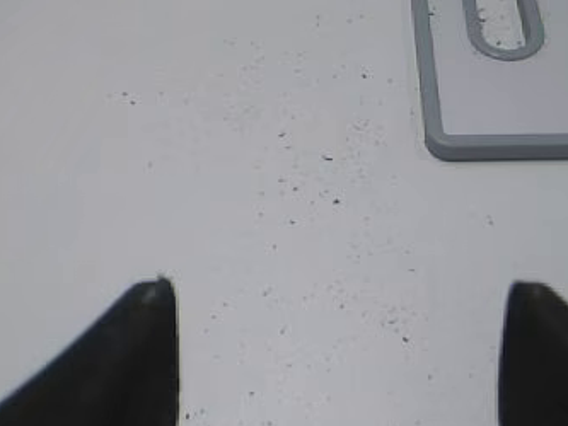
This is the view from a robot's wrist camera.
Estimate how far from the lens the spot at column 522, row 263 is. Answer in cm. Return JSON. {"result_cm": 36.9}
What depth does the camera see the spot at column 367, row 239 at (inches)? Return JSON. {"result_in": 15.0}
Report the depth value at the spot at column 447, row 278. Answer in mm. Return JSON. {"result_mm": 368}
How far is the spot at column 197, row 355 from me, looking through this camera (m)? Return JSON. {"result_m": 0.358}
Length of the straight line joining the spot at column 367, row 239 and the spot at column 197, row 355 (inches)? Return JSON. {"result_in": 3.5}
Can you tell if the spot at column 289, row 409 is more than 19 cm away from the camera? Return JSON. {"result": true}
